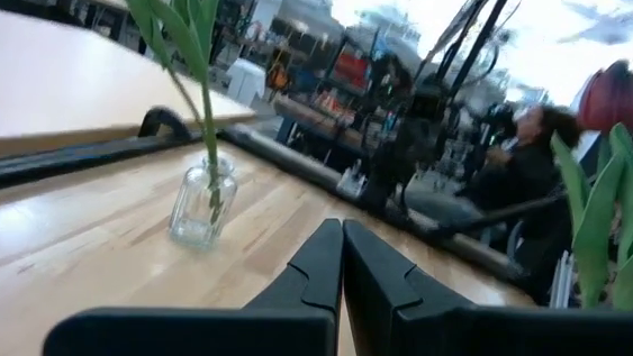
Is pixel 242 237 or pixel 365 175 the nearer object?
pixel 242 237

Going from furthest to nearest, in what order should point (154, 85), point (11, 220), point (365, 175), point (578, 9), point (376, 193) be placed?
point (578, 9) → point (154, 85) → point (365, 175) → point (376, 193) → point (11, 220)

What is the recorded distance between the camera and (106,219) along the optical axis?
1.274 ft

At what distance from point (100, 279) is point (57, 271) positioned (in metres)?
0.03

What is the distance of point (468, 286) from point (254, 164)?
18.66 inches

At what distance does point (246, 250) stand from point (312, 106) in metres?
1.64

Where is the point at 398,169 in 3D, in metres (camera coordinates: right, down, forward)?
(0.168, -0.019, 0.749)

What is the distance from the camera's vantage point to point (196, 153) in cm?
66.9

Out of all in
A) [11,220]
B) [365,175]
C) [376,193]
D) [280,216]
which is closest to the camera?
[11,220]

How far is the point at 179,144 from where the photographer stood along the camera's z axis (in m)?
0.66

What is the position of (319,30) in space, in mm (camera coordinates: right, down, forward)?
(38, -1796, 4415)

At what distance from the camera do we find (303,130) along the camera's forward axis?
6.502ft

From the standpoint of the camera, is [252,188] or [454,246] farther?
[454,246]

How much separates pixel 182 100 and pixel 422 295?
3.319 ft

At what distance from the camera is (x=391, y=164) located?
75.0 centimetres

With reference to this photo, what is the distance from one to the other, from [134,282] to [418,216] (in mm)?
623

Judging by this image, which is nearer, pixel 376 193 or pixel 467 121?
pixel 467 121

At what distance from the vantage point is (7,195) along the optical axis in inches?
13.93

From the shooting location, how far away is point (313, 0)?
4359 mm

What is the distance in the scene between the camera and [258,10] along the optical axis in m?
4.58

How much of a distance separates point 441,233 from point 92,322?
0.80 metres

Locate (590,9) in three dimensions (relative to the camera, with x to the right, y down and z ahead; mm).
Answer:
(2840, -1748, 3754)

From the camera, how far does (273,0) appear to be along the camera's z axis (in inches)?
177.22
